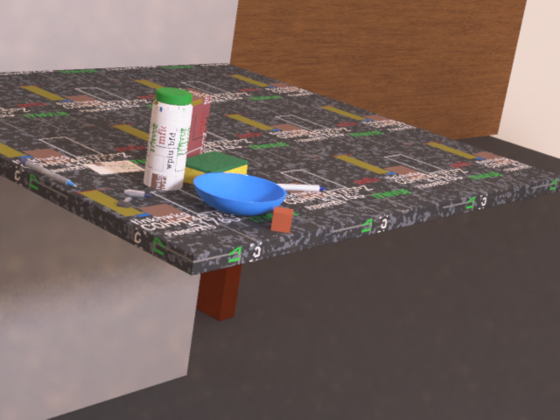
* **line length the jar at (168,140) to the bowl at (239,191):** 0.14 m
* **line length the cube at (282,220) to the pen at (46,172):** 0.37 m
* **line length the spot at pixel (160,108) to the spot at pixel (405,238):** 2.92 m
